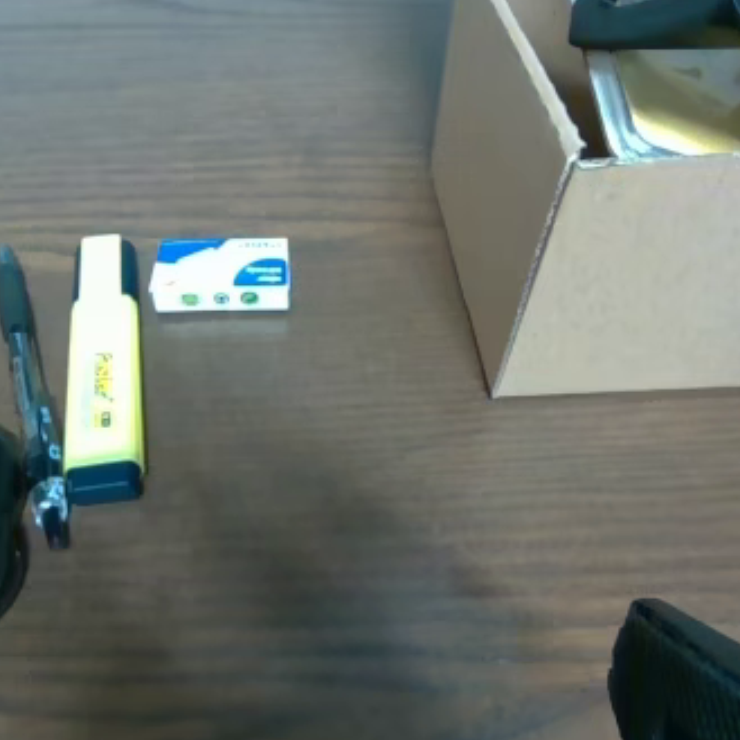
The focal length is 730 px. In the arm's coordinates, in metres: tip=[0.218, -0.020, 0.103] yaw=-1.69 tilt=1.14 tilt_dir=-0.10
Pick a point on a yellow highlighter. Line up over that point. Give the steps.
Yellow highlighter: pixel (102, 381)
Spot straight below the gripper: below the picture
Offset right in the picture ≈ -0.060 m
Offset up in the picture ≈ 0.123 m
Picture right, in the arm's axes = (cos(yaw), sin(yaw)) = (cos(-1.69), sin(-1.69)) = (-0.119, -0.993)
Picture up, in the arm's axes = (-sin(yaw), cos(yaw)) = (0.993, -0.119)
Move = offset right · picture right + offset up · picture up = -0.060 · (-0.119, -0.993) + 0.123 · (0.993, -0.119) = (0.129, 0.045) m
New position = tip + move = (0.218, -0.020) + (0.129, 0.045) = (0.347, 0.025) m
Length of the move = √(0.129² + 0.045²) = 0.137 m
Already lined up (within 0.02 m)? 0.137 ≥ 0.02, so no
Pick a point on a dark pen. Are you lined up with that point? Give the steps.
Dark pen: pixel (12, 300)
Spot straight below the gripper: below the picture
Offset right in the picture ≈ -0.103 m
Offset up in the picture ≈ 0.167 m
Picture right, in the arm's axes = (cos(yaw), sin(yaw)) = (cos(-1.69), sin(-1.69)) = (-0.119, -0.993)
Picture up, in the arm's axes = (-sin(yaw), cos(yaw)) = (0.993, -0.119)
Move = offset right · picture right + offset up · picture up = -0.103 · (-0.119, -0.993) + 0.167 · (0.993, -0.119) = (0.178, 0.082) m
New position = tip + move = (0.218, -0.020) + (0.178, 0.082) = (0.396, 0.062) m
Length of the move = √(0.178² + 0.082²) = 0.196 m
Lined up (within 0.02 m)? 0.196 ≥ 0.02, so no
